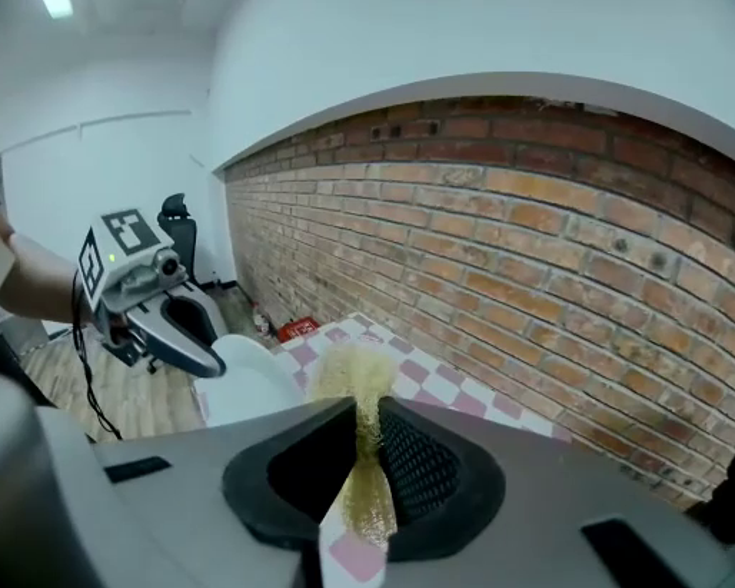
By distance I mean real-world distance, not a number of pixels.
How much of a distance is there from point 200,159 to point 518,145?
9.544 ft

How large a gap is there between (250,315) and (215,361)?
2.194m

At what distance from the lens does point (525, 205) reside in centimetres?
36.7

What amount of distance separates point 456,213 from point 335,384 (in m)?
0.501

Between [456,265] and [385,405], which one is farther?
[456,265]

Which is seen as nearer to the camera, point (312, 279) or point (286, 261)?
point (312, 279)

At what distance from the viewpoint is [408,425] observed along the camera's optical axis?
79 millimetres

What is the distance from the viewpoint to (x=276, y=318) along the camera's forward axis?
1673 mm

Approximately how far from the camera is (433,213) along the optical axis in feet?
1.722

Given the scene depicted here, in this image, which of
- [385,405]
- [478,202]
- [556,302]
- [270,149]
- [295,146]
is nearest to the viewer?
[385,405]

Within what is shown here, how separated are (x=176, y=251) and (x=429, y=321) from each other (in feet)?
5.906

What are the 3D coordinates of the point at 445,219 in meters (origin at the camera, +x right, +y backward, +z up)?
(0.195, -0.507, 0.186)

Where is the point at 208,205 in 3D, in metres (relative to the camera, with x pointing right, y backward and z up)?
(-1.869, -2.085, 1.042)

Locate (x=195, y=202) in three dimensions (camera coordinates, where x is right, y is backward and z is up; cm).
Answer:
(-198.2, -198.0, 105.5)

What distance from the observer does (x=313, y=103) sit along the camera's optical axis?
51.8 centimetres

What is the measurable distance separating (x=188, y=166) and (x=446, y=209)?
280.7 cm

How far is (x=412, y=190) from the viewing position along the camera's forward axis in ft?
1.797

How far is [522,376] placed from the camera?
453 mm

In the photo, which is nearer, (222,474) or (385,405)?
(222,474)

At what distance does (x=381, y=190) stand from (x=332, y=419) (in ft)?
2.147

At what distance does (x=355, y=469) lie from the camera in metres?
0.102

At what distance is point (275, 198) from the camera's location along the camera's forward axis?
1159 mm

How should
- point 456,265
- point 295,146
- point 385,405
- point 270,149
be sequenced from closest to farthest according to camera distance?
1. point 385,405
2. point 456,265
3. point 295,146
4. point 270,149
